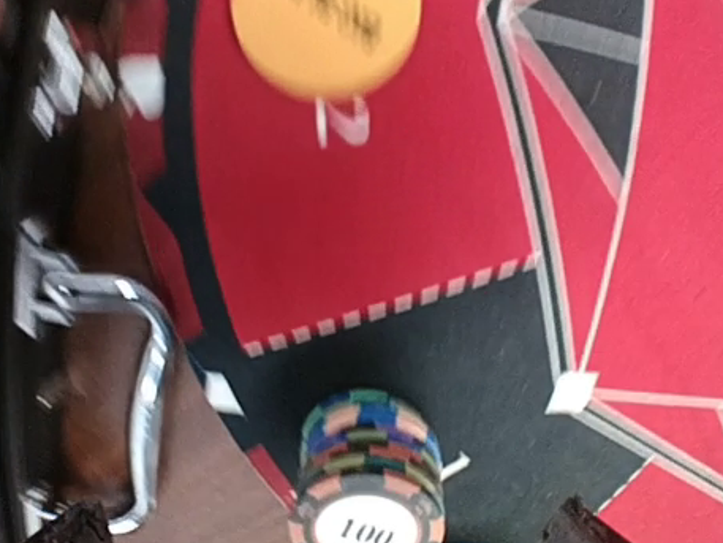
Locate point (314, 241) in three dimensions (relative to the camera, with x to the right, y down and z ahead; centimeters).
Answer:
(-1.3, -0.8, 14.3)

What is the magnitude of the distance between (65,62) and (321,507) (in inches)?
4.92

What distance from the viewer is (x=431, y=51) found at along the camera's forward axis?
5.03 inches

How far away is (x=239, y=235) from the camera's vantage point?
14.3cm

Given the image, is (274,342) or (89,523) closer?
(89,523)

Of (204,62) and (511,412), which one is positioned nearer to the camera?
(204,62)

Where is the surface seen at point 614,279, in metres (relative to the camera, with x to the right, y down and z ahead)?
(0.073, 0.002, 0.142)

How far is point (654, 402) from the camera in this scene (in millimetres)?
153

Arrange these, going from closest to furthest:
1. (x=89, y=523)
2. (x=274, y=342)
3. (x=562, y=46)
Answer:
(x=89, y=523) → (x=562, y=46) → (x=274, y=342)

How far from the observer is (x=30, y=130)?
108 mm

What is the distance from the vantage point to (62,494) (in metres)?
0.166

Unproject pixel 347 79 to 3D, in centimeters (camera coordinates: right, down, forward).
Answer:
(-0.3, -4.8, 12.9)

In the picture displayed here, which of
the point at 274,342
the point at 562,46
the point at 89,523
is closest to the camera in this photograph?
the point at 89,523

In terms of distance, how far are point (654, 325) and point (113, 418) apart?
179 millimetres

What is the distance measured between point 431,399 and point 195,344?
7.2cm

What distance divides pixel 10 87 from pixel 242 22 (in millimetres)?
61

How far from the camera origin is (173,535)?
0.179 metres

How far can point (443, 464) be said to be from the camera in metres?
0.161

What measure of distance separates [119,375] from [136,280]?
36 mm

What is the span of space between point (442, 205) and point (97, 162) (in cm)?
9.9

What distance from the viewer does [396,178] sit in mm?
137

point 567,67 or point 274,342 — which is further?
point 274,342

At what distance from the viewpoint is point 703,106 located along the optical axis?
127 mm
